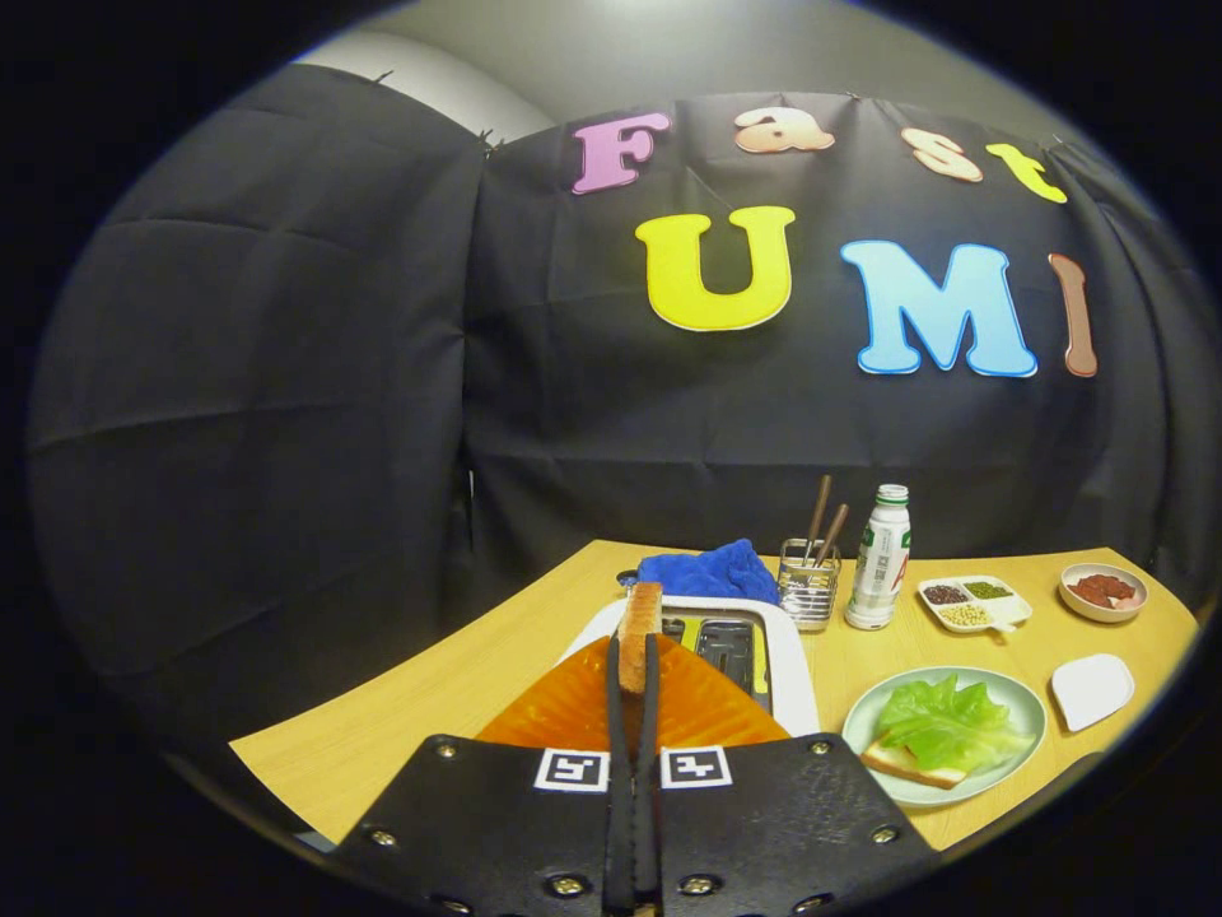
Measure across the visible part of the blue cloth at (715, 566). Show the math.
Real size ≈ 16.8 cm
Edge pixels: (641, 560), (770, 572)
Apparent size = √((770 − 641)² + (572 − 560)²) = 130 px
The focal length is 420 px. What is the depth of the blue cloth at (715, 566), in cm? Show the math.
Distance from the camera = focal length × real size / apparent size = 420 × 16.8 / 130 = 54.3 cm
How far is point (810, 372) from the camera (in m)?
0.649
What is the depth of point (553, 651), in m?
0.438
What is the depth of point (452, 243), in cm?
78.2
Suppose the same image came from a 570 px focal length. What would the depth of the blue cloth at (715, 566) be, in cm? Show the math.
Distance from the camera = focal length × real size / apparent size = 570 × 16.8 / 130 = 73.7 cm
